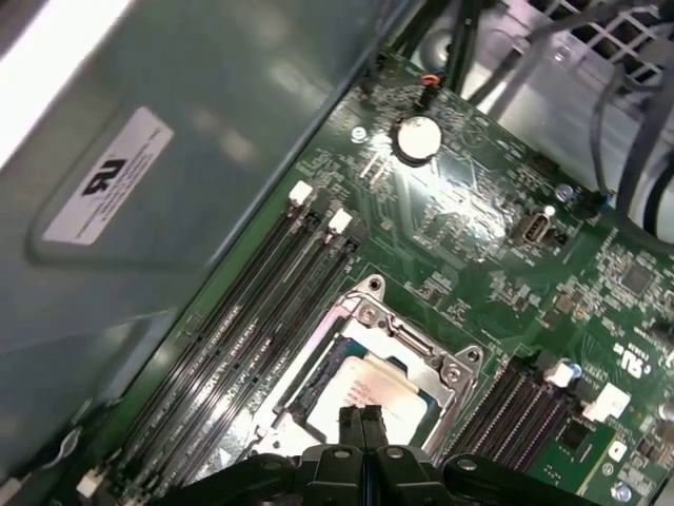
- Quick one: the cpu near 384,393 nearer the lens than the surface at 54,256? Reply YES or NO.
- NO
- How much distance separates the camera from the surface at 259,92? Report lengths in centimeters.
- The estimated depth of the surface at 259,92 from the camera is 11.6 centimeters.
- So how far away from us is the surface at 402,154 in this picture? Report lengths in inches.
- Seen from the camera, the surface at 402,154 lies at a depth of 7.5 inches.
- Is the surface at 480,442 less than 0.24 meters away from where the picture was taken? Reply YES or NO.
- YES
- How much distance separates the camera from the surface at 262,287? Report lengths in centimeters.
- The surface at 262,287 appears at a camera distance of 18.8 centimeters.
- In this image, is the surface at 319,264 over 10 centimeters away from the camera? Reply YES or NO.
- YES
